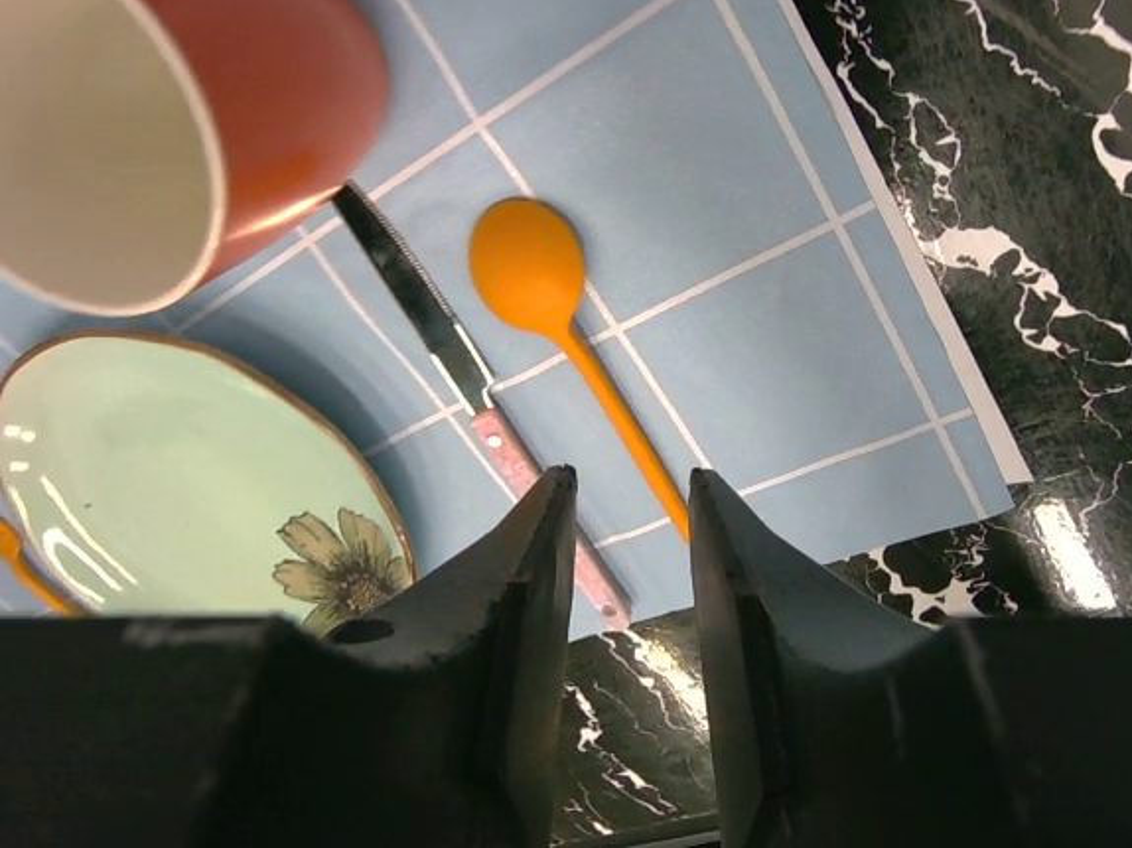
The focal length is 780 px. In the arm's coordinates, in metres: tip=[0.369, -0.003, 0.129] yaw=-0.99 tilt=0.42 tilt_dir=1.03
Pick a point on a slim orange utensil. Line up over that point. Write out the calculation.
Slim orange utensil: pixel (10, 543)
Spot straight below the gripper: (704, 264)
Error right in the image ≈ -0.360 m
Error up in the image ≈ -0.174 m
Image right, in the arm's axes = (cos(yaw), sin(yaw)) = (cos(-0.99), sin(-0.99)) = (0.549, -0.836)
Image up, in the arm's axes = (-sin(yaw), cos(yaw)) = (0.836, 0.549)
Move = error right × image right + error up × image up = -0.360 × (0.549, -0.836) + (-0.174) × (0.836, 0.549) = (-0.343, 0.205) m
Target = tip + move = (0.369, -0.003) + (-0.343, 0.205) = (0.026, 0.202) m
Length of the move = √((-0.343)² + 0.205²) = 0.400 m
Lined up before the move (within 0.02 m)? 0.400 ≥ 0.02, so no
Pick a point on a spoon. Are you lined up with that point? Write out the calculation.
Spoon: pixel (527, 267)
Spot straight below the gripper: (704, 264)
Error right in the image ≈ -0.057 m
Error up in the image ≈ 0.000 m
Image right, in the arm's axes = (cos(yaw), sin(yaw)) = (cos(-0.99), sin(-0.99)) = (0.549, -0.836)
Image up, in the arm's axes = (-sin(yaw), cos(yaw)) = (0.836, 0.549)
Move = error right × image right + error up × image up = -0.057 × (0.549, -0.836) + 0.000 × (0.836, 0.549) = (-0.031, 0.048) m
Target = tip + move = (0.369, -0.003) + (-0.031, 0.048) = (0.338, 0.045) m
Length of the move = √((-0.031)² + 0.048²) = 0.057 m
Lined up (within 0.02 m)? 0.057 ≥ 0.02, so no
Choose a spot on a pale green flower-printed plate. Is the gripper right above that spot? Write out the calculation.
Pale green flower-printed plate: pixel (172, 484)
Spot straight below the gripper: (704, 264)
Error right in the image ≈ -0.238 m
Error up in the image ≈ -0.117 m
Image right, in the arm's axes = (cos(yaw), sin(yaw)) = (cos(-0.99), sin(-0.99)) = (0.549, -0.836)
Image up, in the arm's axes = (-sin(yaw), cos(yaw)) = (0.836, 0.549)
Move = error right × image right + error up × image up = -0.238 × (0.549, -0.836) + (-0.117) × (0.836, 0.549) = (-0.228, 0.135) m
Target = tip + move = (0.369, -0.003) + (-0.228, 0.135) = (0.141, 0.132) m
Length of the move = √((-0.228)² + 0.135²) = 0.265 m
Lined up (within 0.02 m)? 0.265 ≥ 0.02, so no
